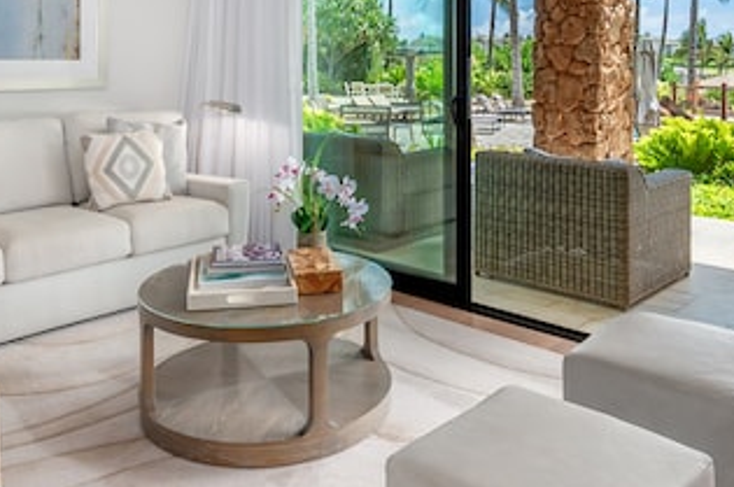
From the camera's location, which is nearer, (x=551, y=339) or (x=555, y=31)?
(x=551, y=339)

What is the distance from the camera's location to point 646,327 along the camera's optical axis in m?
2.27

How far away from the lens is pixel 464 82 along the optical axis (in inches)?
159

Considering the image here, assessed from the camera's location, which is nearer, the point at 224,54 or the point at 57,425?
the point at 57,425

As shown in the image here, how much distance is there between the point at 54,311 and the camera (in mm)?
3694

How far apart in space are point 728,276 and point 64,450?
149 inches

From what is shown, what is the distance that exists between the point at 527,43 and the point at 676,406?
7439 mm

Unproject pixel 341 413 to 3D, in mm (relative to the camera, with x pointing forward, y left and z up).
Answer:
(2797, 85, -569)

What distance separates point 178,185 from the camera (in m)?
4.47

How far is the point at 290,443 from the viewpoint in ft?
8.46

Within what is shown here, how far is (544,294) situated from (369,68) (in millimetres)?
1561

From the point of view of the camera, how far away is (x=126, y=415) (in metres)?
2.94

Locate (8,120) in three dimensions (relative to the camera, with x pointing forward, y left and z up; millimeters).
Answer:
(4208, 1857, 644)

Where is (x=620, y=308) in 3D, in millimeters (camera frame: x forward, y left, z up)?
(4181, -1300, -328)

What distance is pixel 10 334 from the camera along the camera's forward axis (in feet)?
11.7

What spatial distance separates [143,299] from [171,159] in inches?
70.9

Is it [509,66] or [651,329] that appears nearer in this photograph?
[651,329]

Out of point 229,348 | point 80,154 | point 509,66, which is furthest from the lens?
point 509,66

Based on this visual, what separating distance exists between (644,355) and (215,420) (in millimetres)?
1416

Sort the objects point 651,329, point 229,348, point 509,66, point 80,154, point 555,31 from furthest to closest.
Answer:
point 509,66 → point 555,31 → point 80,154 → point 229,348 → point 651,329

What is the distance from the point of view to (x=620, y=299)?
13.7 ft

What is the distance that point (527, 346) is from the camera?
11.9 feet

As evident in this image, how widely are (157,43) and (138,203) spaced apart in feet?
4.20
